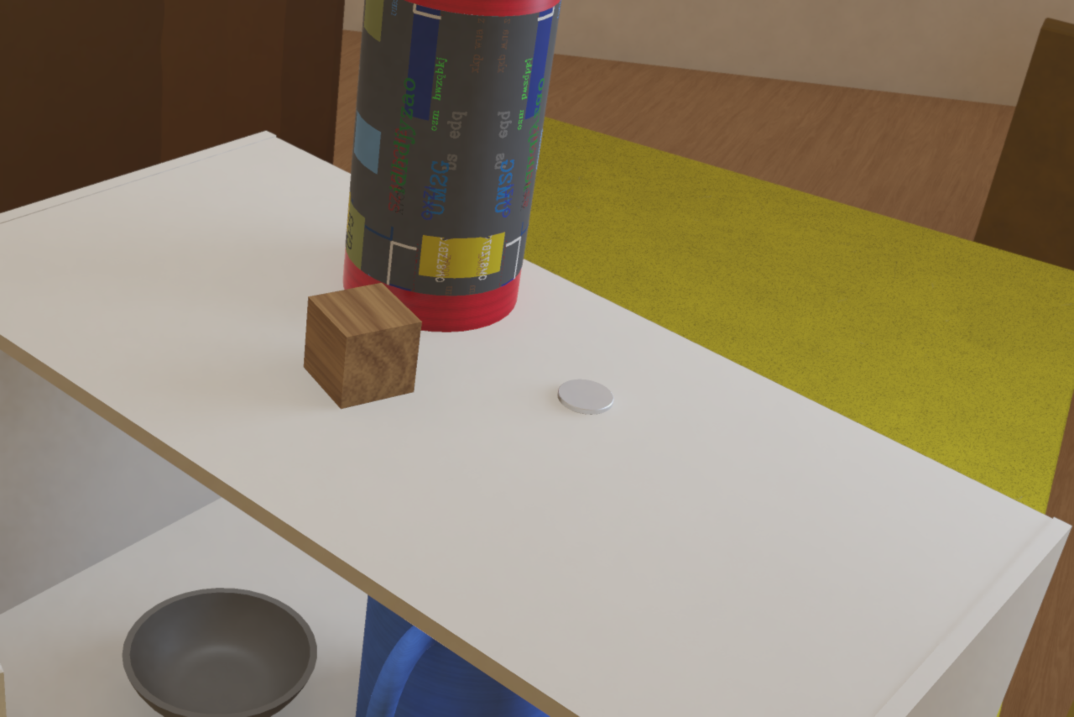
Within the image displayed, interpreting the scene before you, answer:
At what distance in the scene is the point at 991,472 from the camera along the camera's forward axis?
3.976 ft

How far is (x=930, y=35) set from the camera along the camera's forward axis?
3.927 meters

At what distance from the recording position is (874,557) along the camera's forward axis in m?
0.464

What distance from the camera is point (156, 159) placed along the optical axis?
59.11 inches

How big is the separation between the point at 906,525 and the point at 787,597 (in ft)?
0.200

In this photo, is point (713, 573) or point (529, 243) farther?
point (529, 243)

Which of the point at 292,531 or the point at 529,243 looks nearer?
the point at 292,531

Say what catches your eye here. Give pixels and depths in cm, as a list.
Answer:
- coin [585,396]: 51.6 cm

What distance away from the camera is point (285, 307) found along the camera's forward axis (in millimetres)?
543

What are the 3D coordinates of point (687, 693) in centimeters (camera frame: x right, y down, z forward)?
(4.0, 8.8, 40.2)

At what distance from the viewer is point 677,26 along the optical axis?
3.883 meters

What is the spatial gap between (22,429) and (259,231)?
5.17 inches

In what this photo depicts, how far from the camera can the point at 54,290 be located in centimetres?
53.2

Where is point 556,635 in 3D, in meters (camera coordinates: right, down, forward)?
(0.005, 0.075, 0.414)

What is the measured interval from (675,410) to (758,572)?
0.278ft

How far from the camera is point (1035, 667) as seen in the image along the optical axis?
2.092 metres

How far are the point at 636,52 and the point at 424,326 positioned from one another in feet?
11.393

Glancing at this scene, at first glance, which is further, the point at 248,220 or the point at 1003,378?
the point at 1003,378
